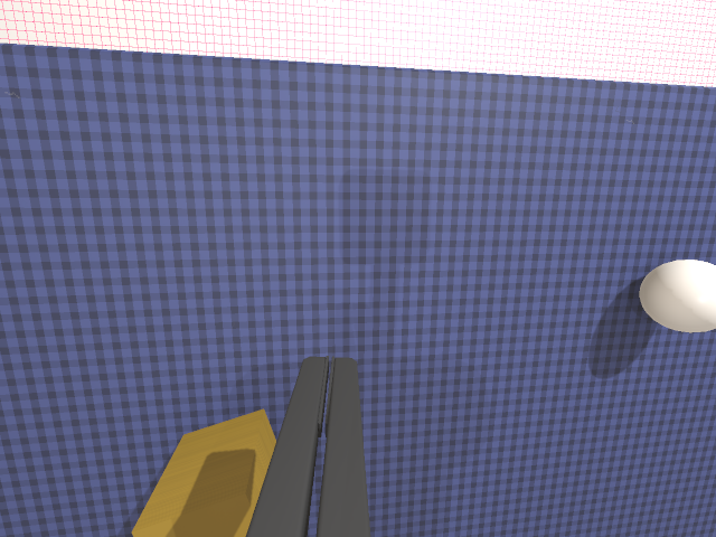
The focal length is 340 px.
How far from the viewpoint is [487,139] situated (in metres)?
0.17

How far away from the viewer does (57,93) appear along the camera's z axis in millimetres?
144

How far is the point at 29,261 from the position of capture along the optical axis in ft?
0.51

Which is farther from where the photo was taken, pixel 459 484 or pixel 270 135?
pixel 459 484

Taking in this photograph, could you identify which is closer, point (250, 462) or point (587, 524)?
point (250, 462)

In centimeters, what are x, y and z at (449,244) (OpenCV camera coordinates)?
(4.9, -1.3, 18.2)

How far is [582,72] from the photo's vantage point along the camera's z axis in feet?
2.70

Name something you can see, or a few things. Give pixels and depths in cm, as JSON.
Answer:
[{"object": "block", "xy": [212, 481], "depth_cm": 14.4}, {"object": "ball", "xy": [681, 295], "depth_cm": 17.3}]

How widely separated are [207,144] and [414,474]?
8.63 inches

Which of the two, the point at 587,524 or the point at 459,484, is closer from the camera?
the point at 459,484

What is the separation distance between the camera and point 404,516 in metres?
0.21

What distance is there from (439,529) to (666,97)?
289 millimetres

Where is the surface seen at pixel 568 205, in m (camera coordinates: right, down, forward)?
(0.117, -0.035, 0.187)

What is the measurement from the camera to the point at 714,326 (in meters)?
0.17

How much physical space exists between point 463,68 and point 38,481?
933 mm

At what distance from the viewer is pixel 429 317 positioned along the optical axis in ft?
0.62

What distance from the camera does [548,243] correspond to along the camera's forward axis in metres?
0.19

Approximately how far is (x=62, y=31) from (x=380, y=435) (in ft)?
3.10
